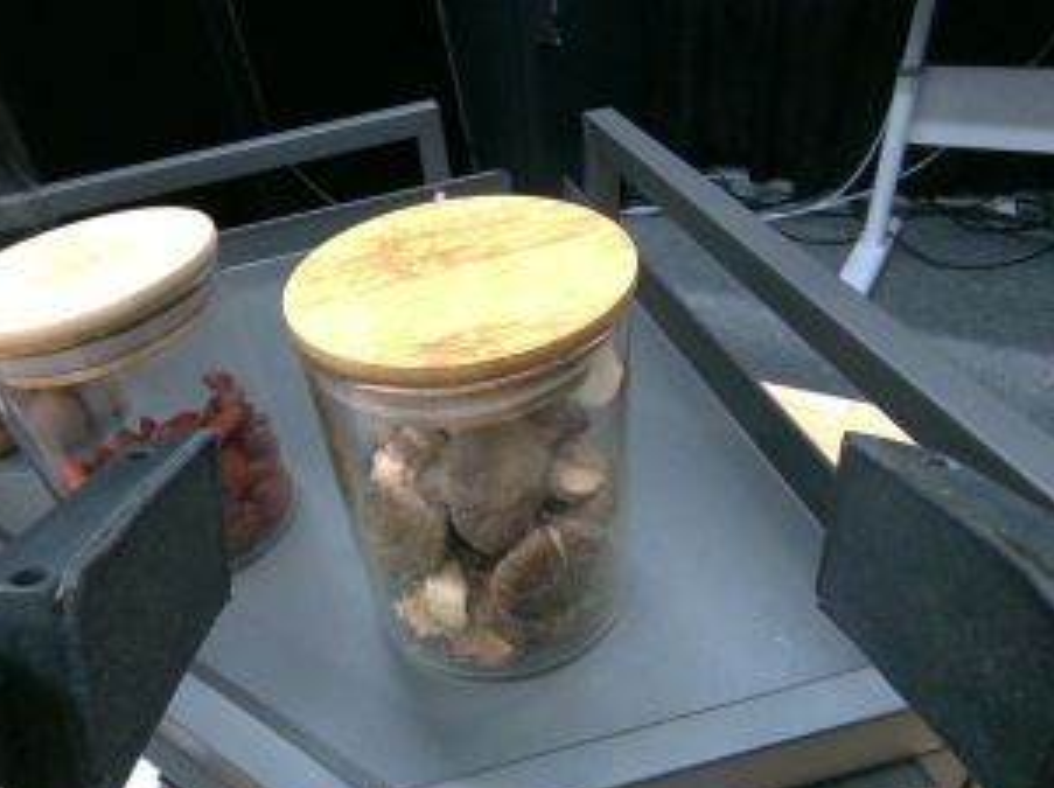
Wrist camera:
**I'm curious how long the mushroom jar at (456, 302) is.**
Around 10.5 cm, longest side.

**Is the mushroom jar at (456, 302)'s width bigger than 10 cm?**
no

